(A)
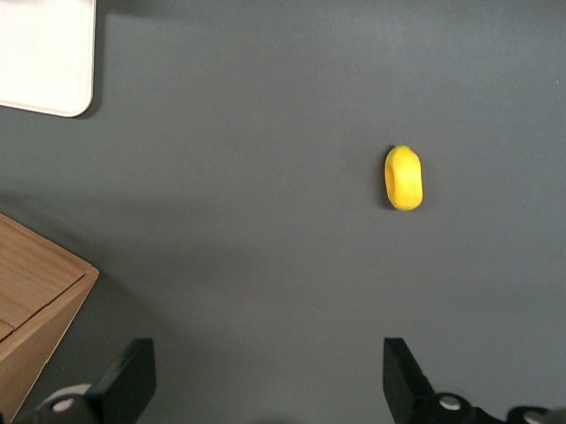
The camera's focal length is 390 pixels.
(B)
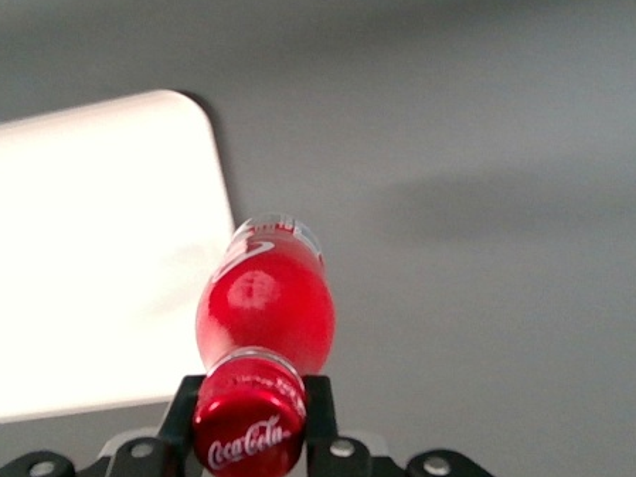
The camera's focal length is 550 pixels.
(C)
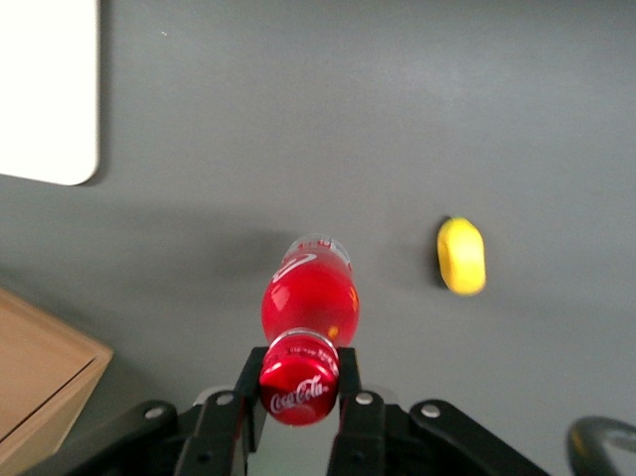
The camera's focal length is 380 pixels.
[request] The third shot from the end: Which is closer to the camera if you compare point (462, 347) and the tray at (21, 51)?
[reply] the tray at (21, 51)
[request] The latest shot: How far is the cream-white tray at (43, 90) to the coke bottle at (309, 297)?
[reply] about 41.4 cm
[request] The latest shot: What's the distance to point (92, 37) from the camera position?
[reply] about 38.9 cm
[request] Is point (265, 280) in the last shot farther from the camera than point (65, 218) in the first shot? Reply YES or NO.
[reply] NO
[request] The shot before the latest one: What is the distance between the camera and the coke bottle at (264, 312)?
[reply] about 17.6 cm
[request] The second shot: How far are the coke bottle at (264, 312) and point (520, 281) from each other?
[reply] about 34.3 cm
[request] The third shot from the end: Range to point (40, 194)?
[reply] about 54.0 cm
